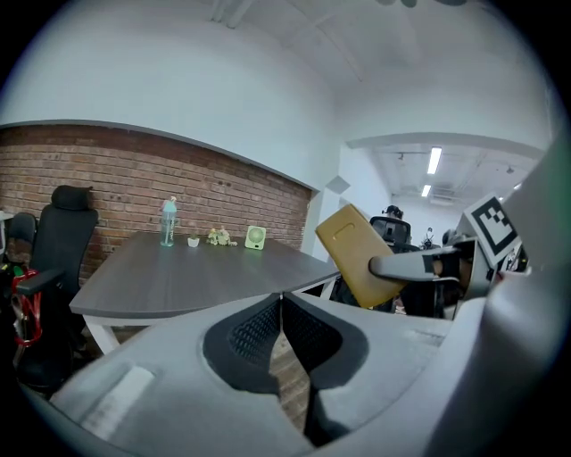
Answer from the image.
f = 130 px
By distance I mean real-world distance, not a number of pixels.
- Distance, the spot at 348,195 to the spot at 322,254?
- 1208 mm
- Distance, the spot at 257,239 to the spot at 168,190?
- 753 mm
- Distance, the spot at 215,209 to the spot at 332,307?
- 1135 mm
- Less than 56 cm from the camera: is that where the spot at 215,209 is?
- no
